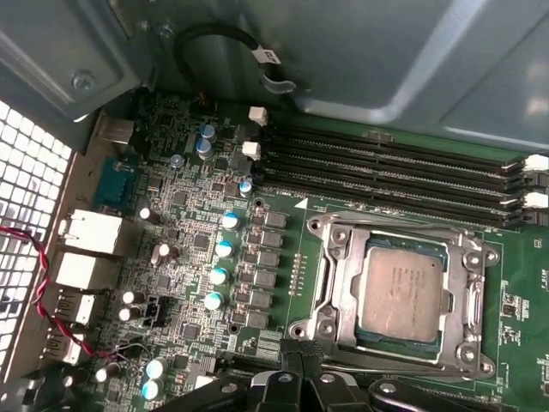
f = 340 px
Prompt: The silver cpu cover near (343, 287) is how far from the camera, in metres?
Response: 0.169 m

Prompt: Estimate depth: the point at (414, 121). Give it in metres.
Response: 0.184 m

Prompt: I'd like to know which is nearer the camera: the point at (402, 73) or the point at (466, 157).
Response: the point at (402, 73)

